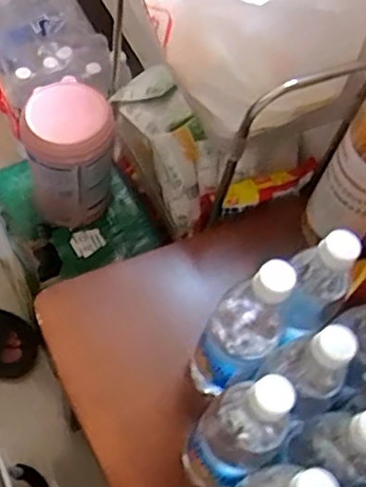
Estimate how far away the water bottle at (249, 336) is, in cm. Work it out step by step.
Opposite edges: (191, 379), (296, 273)
Physical span ≈ 14.6 cm
Span in the image = √((296 − 191)² + (379 − 273)²) = 149 px
Focal length ≈ 640 px
Distance from the camera = focal length × physical span / span in the image = 640 × 14.6 / 149 = 62.7 cm
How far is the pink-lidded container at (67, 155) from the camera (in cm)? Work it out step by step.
Opposite edges: (56, 82), (90, 223)
Physical span ≈ 21.3 cm
Span in the image = √((90 − 56)² + (223 − 82)²) = 145 px
Distance from the camera = focal length × physical span / span in the image = 640 × 21.3 / 145 = 94.0 cm
